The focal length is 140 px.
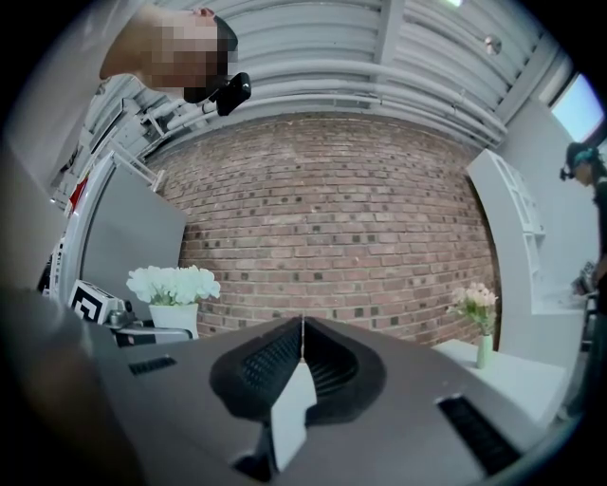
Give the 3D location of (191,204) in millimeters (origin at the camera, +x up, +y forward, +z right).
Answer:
(268, 831, -796)

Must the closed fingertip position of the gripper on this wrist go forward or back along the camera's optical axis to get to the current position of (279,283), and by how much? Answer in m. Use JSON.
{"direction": "forward", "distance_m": 0.554}

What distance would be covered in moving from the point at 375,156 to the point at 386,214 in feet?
1.51

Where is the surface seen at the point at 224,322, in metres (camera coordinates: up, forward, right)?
(-0.403, 0.619, -0.410)

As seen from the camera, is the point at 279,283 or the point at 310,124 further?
the point at 310,124

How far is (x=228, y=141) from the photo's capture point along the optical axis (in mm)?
993

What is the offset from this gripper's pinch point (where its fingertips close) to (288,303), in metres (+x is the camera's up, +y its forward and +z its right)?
(-0.226, 0.526, -0.068)

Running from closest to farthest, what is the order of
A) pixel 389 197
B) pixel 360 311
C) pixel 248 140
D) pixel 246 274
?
pixel 360 311, pixel 246 274, pixel 389 197, pixel 248 140

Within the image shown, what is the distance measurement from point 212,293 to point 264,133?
4.152 feet

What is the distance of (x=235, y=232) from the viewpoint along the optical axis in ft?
2.45

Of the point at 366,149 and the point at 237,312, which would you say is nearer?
the point at 237,312

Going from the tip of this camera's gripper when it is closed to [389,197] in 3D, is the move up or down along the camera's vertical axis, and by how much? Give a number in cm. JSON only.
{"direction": "up", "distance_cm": 31.7}

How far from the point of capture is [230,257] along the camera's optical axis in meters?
0.71

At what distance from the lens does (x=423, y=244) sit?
66.3 centimetres

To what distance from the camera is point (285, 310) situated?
0.62 meters

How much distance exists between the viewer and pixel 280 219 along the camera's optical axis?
0.75 metres

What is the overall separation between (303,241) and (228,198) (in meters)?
0.55

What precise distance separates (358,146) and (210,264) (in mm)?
1231

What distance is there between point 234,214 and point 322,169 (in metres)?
0.60

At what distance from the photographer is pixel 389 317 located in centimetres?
57.8

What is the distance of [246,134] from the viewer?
1.00 meters

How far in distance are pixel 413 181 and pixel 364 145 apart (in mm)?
426

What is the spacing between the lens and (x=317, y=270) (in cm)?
66.6

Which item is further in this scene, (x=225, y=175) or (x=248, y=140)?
(x=248, y=140)

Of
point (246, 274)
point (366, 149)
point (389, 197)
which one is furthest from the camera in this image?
point (366, 149)

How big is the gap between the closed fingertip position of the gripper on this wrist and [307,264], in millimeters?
573

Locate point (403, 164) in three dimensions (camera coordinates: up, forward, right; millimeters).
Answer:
(553, 822, 695)
